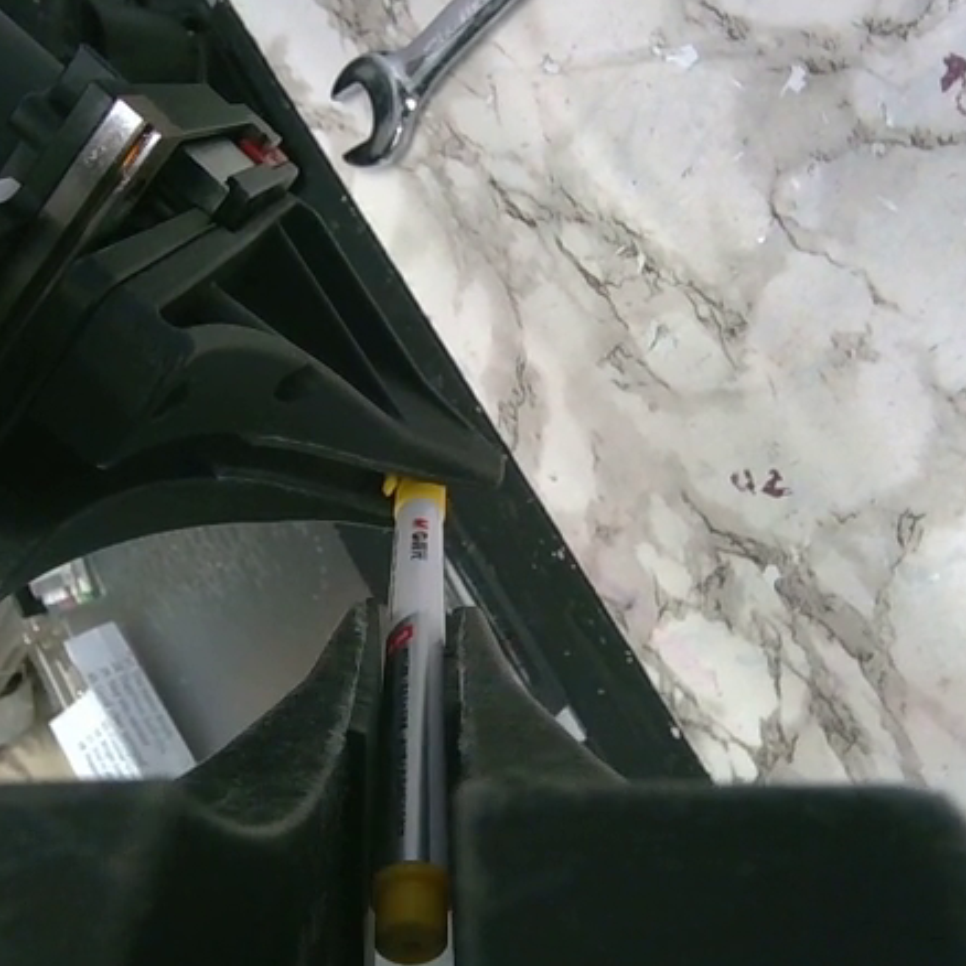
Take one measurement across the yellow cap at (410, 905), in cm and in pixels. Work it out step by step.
Actual size ≈ 1.1 cm
Opposite edges: (410, 863), (410, 964)
Size in the image = 964 - 863 = 101 px
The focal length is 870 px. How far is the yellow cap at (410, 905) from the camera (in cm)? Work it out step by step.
Distance from the camera = focal length * actual size / size in the image = 870 * 1.1 / 101 = 9.5 cm
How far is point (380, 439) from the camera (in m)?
0.17
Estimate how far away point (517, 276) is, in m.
0.36
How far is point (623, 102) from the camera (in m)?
0.31
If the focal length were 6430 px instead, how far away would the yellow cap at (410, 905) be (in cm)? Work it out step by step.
Distance from the camera = focal length * actual size / size in the image = 6430 * 1.1 / 101 = 70.0 cm
